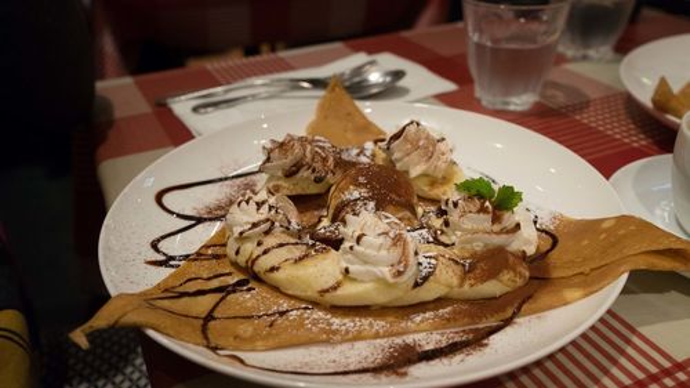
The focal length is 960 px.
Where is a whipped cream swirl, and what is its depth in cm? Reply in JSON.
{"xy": [486, 225], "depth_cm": 47.8}
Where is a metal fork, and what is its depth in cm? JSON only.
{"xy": [272, 82], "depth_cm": 71.1}
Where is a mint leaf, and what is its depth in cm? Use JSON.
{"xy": [490, 194], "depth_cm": 48.5}
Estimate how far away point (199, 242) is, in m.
0.508
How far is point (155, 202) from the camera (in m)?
0.528
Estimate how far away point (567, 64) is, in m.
0.778
